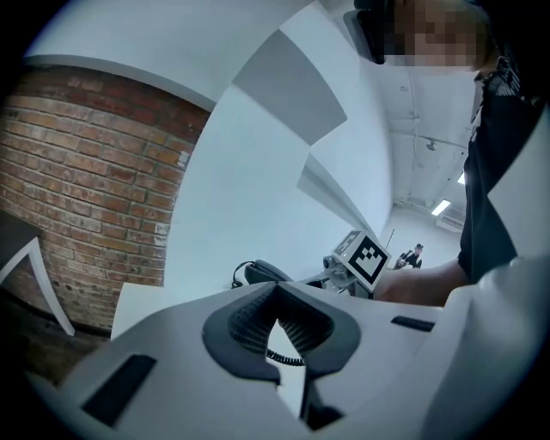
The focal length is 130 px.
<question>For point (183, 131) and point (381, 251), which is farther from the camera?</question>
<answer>point (183, 131)</answer>
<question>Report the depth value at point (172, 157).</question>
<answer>396 millimeters</answer>
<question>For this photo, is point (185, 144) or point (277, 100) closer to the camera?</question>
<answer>point (277, 100)</answer>
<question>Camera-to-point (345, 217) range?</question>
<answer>1502 millimeters</answer>
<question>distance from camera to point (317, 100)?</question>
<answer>346 millimeters</answer>
